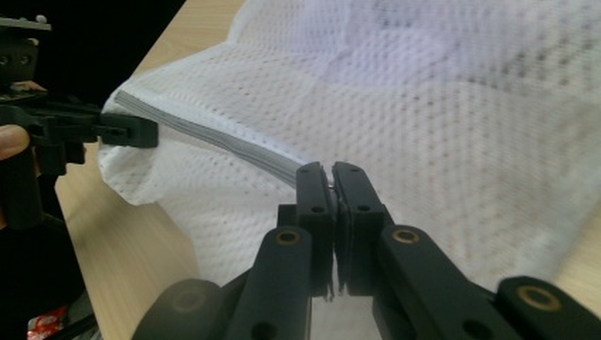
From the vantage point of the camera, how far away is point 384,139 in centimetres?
15.8

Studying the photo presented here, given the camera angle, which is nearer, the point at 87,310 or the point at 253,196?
the point at 253,196

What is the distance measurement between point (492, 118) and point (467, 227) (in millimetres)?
50

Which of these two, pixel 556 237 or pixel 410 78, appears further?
pixel 410 78

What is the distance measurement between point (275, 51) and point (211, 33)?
178mm

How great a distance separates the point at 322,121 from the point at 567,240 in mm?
123

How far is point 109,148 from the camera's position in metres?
0.208

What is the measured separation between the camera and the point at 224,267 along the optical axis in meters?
0.174

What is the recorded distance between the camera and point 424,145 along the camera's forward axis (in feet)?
0.479

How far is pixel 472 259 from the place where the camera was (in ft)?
0.368

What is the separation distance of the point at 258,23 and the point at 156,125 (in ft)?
0.381

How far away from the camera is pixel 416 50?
0.538 feet

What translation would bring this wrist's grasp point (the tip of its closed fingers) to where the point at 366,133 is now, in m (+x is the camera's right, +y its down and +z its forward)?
(0.027, -0.026, 0.053)

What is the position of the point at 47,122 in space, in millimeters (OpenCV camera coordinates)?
(-150, -28, 182)

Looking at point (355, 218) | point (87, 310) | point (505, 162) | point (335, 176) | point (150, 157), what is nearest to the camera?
point (355, 218)

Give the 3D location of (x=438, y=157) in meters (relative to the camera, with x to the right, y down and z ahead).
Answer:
(0.064, -0.005, 0.141)

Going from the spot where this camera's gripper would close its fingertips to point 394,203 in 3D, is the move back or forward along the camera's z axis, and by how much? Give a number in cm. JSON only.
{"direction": "forward", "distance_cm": 3.0}

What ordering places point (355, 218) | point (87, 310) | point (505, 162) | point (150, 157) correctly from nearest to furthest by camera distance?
point (355, 218) → point (505, 162) → point (150, 157) → point (87, 310)

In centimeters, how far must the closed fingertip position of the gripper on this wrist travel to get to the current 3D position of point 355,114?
7.6

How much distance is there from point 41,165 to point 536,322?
0.882 feet

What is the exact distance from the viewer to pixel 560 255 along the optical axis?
0.325 ft

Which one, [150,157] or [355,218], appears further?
[150,157]

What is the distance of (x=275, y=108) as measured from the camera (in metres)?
0.195

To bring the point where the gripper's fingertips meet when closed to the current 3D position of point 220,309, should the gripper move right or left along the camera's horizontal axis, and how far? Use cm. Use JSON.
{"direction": "left", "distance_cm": 2.3}

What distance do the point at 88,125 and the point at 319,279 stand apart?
0.190m

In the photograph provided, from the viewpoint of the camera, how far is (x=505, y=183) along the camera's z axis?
4.95 inches

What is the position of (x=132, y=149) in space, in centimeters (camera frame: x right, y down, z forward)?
(-11.4, -1.4, 20.8)
